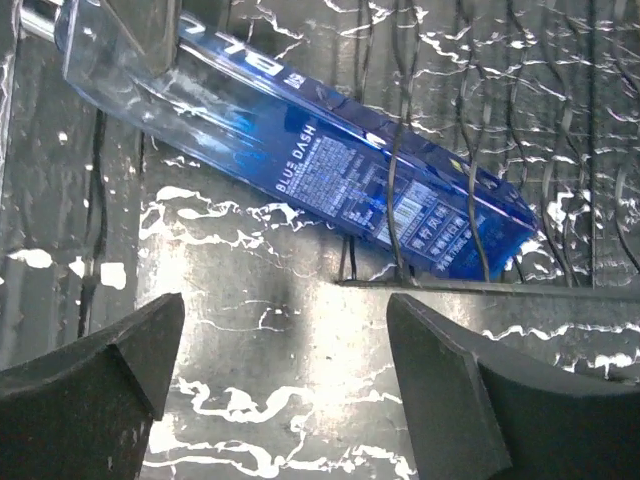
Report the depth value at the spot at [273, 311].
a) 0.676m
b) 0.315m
b) 0.315m
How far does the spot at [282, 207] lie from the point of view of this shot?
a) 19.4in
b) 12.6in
b) 12.6in
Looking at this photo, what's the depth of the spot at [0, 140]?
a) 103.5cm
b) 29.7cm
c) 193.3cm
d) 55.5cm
b) 29.7cm
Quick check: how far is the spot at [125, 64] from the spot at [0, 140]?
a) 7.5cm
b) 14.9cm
b) 14.9cm
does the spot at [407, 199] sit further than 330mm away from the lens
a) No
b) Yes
a) No
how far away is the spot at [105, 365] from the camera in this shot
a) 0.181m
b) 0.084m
b) 0.084m
